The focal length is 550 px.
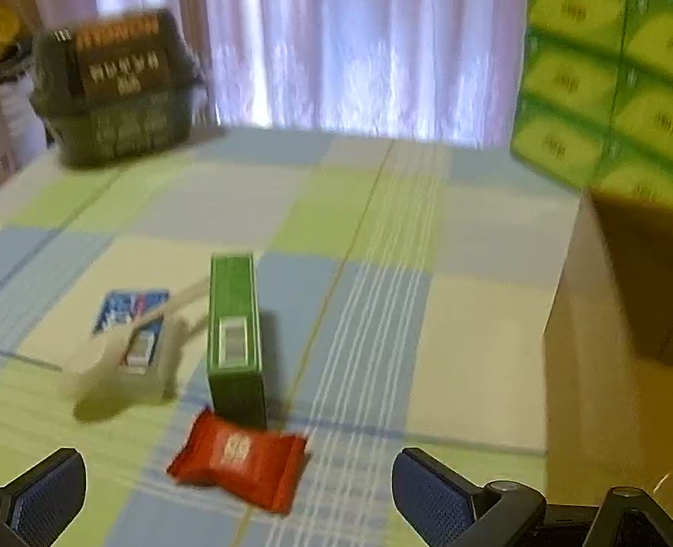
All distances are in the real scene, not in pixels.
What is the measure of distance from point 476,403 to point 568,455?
3.67 inches

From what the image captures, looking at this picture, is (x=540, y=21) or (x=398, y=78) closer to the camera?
(x=540, y=21)

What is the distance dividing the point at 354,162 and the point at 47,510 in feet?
1.909

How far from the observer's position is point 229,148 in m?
0.668

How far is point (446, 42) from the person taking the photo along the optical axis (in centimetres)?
139.8

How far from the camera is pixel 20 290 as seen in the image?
0.437 meters

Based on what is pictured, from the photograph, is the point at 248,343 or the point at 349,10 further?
the point at 349,10

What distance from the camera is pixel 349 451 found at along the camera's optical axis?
324 millimetres

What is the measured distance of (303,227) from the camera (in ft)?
1.714

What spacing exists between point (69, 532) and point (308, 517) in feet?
0.443

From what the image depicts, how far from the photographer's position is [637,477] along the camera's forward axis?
16.5cm

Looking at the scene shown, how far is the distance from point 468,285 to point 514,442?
0.158 metres

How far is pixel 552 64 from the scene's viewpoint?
0.572m

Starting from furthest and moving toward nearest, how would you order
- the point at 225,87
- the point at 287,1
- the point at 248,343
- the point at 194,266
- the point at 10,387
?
1. the point at 225,87
2. the point at 287,1
3. the point at 194,266
4. the point at 10,387
5. the point at 248,343

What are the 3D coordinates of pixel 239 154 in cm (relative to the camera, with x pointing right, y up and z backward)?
(-11.2, 14.3, -65.2)

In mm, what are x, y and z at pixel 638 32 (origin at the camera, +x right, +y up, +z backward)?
(311, 240, -465)

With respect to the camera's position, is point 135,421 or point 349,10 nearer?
point 135,421

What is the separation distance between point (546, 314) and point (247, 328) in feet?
0.813

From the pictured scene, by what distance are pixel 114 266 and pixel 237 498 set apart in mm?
263

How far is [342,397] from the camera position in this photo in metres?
0.359

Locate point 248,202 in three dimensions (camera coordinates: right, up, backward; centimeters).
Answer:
(-8.7, 7.3, -56.1)

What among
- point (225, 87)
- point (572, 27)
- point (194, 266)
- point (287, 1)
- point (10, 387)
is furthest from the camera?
point (225, 87)

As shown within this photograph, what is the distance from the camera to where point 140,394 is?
0.347 meters
